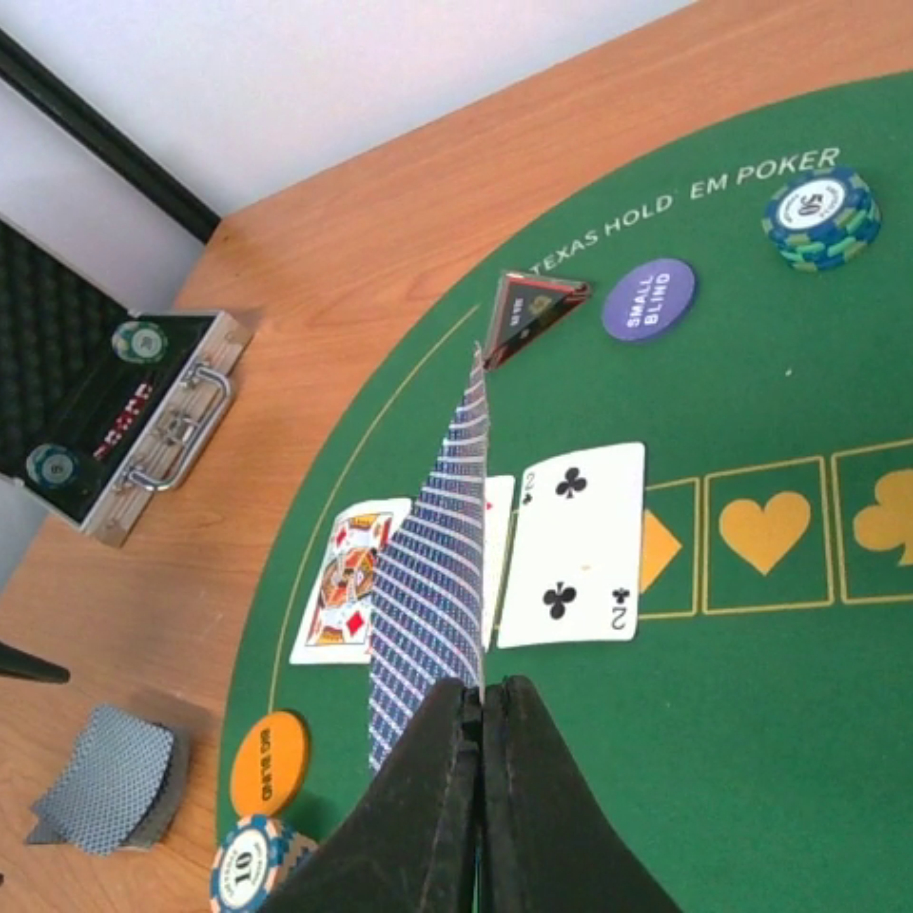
Query: A hand sweeping in sideways from the left side of the frame would come level with which one first, the thin card at column 333, row 636 or the purple chip at column 655, row 293?
Result: the thin card
Query: If the robot collected items in top-down order as shown in the photo, which of the orange chip at column 274, row 752 or the purple chip at column 655, row 293 would be collected later?
Result: the orange chip
Query: From the camera's view, to catch the thin card at column 333, row 636 before it topples sideways into the purple chip at column 655, row 293, put the support on its left or right side?
Result: right
